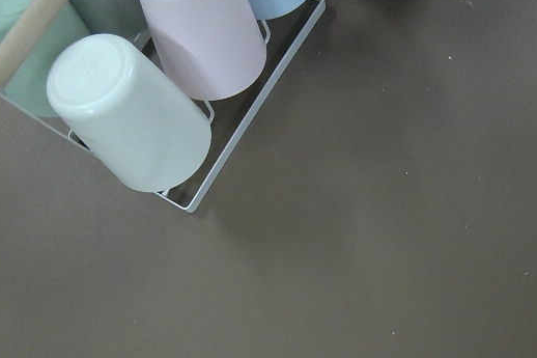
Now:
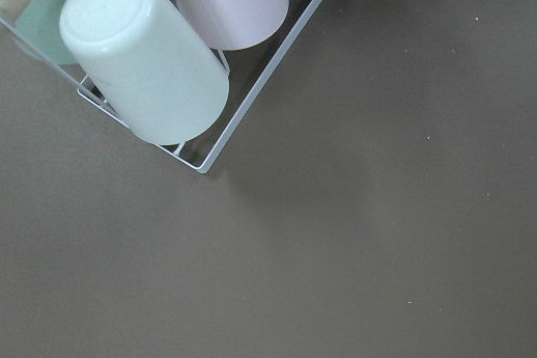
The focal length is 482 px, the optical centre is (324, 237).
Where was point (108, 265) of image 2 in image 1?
[100, 304]
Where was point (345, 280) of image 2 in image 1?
[331, 313]
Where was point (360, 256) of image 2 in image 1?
[344, 290]
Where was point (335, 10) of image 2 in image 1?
[314, 53]
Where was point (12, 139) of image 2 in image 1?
[7, 184]
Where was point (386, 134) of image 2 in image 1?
[366, 170]
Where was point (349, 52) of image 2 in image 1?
[329, 92]
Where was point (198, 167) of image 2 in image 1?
[186, 207]
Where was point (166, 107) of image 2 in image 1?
[150, 159]
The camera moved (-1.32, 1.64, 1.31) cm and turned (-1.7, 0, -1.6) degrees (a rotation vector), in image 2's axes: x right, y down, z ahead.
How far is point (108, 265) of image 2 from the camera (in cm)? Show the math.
In image 1: (100, 304)
Lens distortion: small
Corrected for the turn = (100, 304) rotated by (1.7, 0, 1.6) degrees = (99, 283)
Parallax in y = 283 − 265 = 18 px
Pixels from centre = 283 − 237 = 46 px
Depth = (focal length × move down − pixels from centre × move ahead) / parallax = (482 × 1.64 − 46 × 1.31) / 18 = (790.48 − 60.26) / 18 = 730.22 / 18 = 40.6 cm
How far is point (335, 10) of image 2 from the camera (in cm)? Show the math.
In image 1: (314, 53)
Lens distortion: small
Corrected for the turn = (314, 53) rotated by (1.7, 0, 1.6) degrees = (319, 36)
Parallax in y = 36 − 10 = 26 px
Pixels from centre = 36 − 237 = -201 px
Depth = (focal length × move down − pixels from centre × move ahead) / parallax = (482 × 1.64 − (-201) × 1.31) / 26 = (790.48 − (-263.31)) / 26 = 1053.79 / 26 = 40.5 cm
